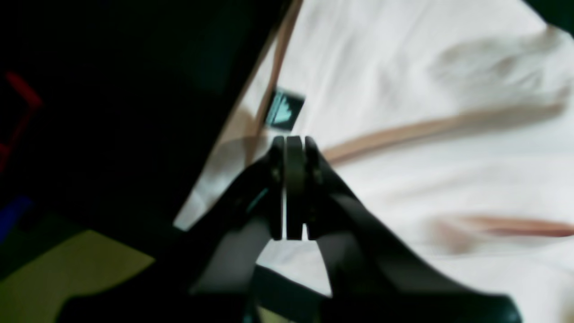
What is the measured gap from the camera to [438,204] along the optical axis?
143 mm

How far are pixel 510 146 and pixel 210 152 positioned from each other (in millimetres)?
169

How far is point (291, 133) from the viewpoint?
13.1 cm

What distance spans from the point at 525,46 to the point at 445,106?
0.173 ft

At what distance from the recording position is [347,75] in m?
0.127

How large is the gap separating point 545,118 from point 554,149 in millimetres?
20

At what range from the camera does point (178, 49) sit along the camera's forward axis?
127mm

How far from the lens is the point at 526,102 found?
13.3 cm

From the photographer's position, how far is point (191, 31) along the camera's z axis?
0.126m

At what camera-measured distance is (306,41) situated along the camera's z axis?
0.121 meters

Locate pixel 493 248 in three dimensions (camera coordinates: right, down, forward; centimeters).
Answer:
(12.5, 5.2, 15.0)

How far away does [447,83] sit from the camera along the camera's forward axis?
0.130 meters

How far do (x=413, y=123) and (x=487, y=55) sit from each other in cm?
5.2

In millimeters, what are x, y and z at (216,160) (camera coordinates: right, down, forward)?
(-42, -2, 135)

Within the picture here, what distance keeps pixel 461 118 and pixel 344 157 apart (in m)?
0.068

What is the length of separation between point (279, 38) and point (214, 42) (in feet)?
0.113

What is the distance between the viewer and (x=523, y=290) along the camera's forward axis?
0.515 ft

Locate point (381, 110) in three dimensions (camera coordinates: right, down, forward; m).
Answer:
(0.048, -0.029, 0.131)
